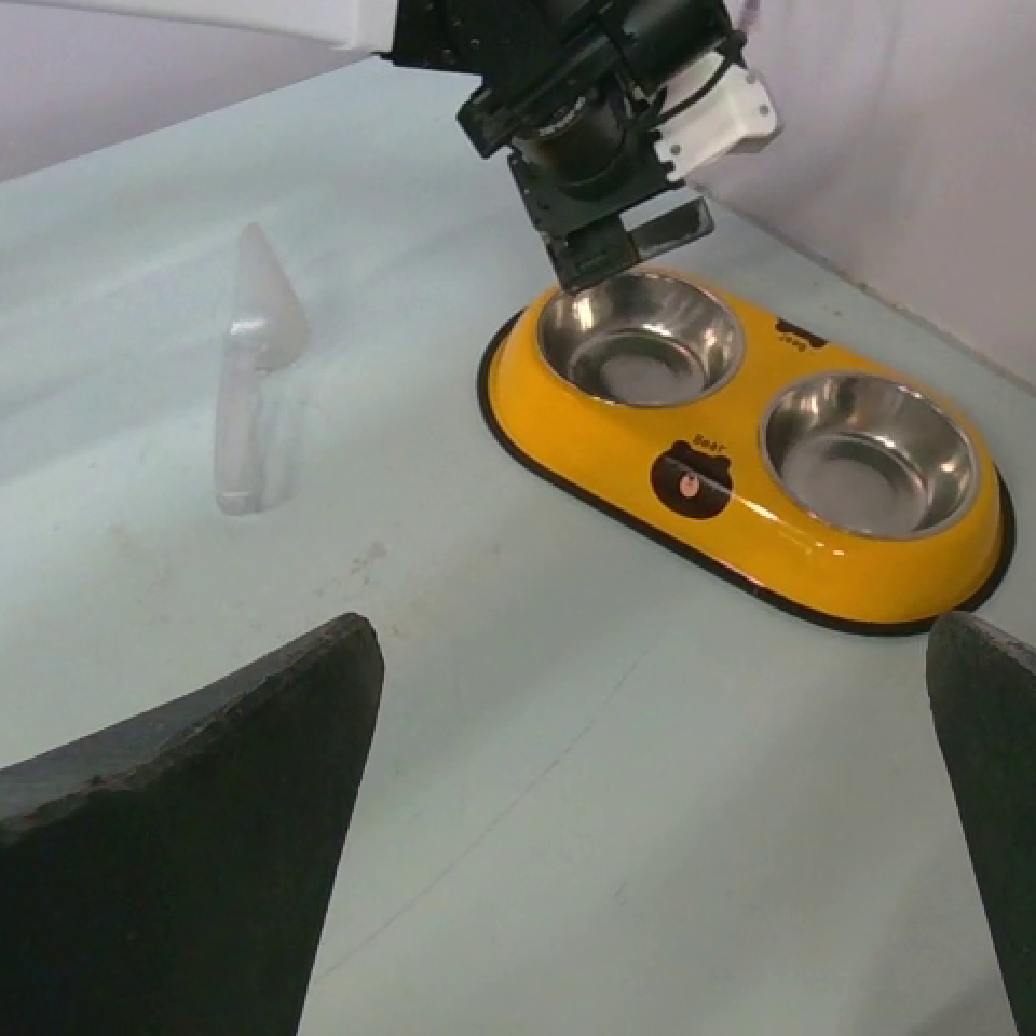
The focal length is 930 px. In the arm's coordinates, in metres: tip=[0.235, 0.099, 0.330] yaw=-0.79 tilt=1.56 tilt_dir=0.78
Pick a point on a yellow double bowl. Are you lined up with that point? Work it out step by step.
Yellow double bowl: pixel (769, 454)
Where the gripper would land if it went straight down: (595, 1030)
Error right in the picture ≈ 0.093 m
Error up in the picture ≈ 0.307 m
Picture right, in the arm's axes = (cos(yaw), sin(yaw)) = (cos(-0.79), sin(-0.79)) = (0.704, -0.710)
Picture up, in the arm's axes = (-sin(yaw), cos(yaw)) = (0.710, 0.704)
Move = error right × picture right + error up × picture up = 0.093 × (0.704, -0.710) + 0.307 × (0.710, 0.704) = (0.283, 0.150) m
Target = tip + move = (0.235, 0.099) + (0.283, 0.150) = (0.518, 0.249) m
Distance to move = √(0.283² + 0.150²) = 0.320 m
Lined up (within 0.02 m)? 0.320 ≥ 0.02, so no
